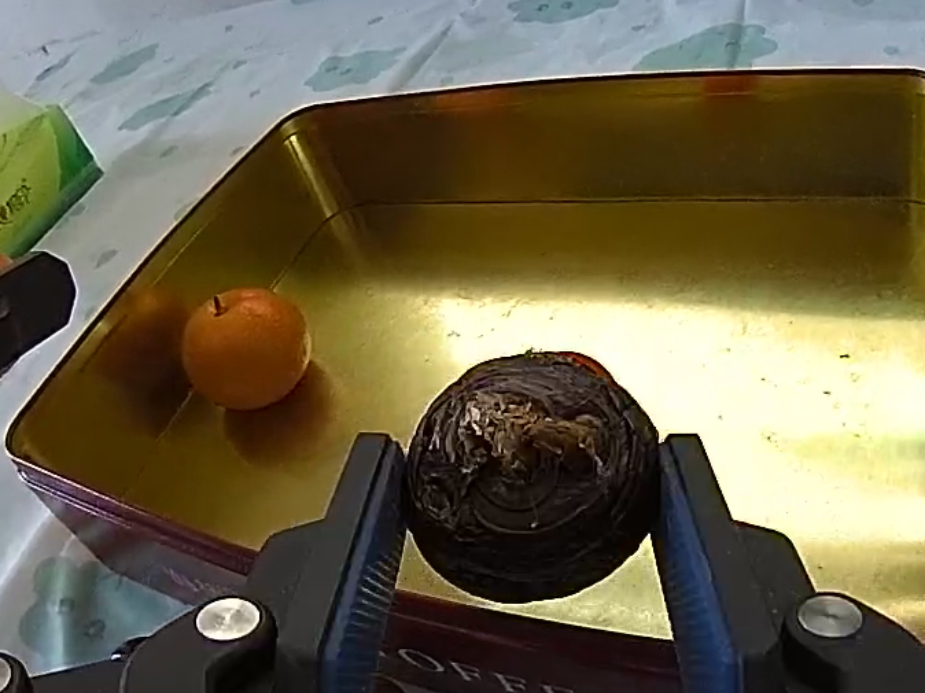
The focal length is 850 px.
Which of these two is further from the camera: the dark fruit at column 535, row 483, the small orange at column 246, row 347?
The small orange.
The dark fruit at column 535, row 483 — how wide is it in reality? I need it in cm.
3.4cm.
